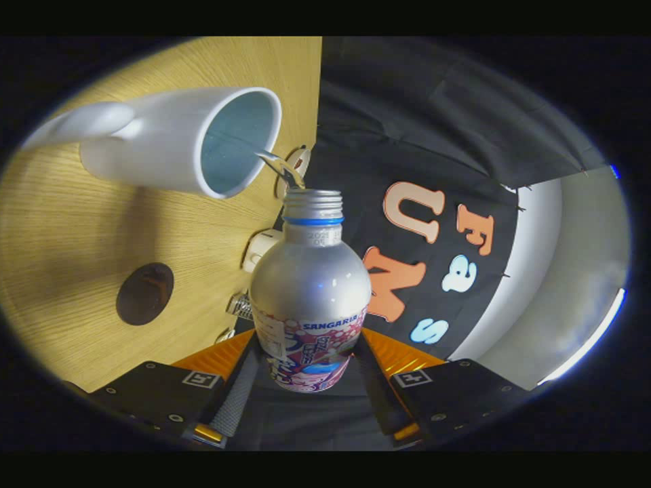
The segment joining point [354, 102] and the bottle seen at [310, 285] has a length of 94.4 cm.
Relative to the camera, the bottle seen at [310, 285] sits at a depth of 9.6 cm.
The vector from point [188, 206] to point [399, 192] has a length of 76.8 cm.
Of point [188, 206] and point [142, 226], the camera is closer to point [142, 226].
